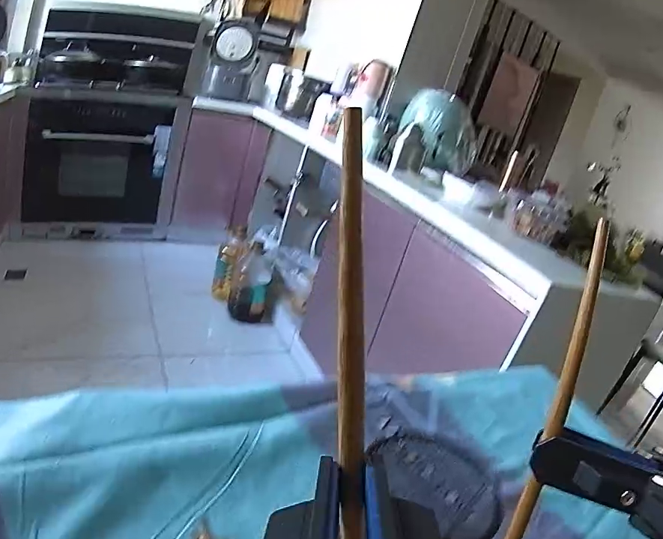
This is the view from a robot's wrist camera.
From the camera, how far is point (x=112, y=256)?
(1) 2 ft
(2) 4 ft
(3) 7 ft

(3) 7 ft

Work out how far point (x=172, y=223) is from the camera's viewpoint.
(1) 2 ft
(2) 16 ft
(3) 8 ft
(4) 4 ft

(3) 8 ft

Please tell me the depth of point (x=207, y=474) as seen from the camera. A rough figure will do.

1 ft.

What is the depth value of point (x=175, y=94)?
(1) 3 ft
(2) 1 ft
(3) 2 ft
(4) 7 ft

(4) 7 ft

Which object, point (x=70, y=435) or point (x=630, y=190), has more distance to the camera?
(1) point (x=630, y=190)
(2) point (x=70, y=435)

(1) point (x=630, y=190)

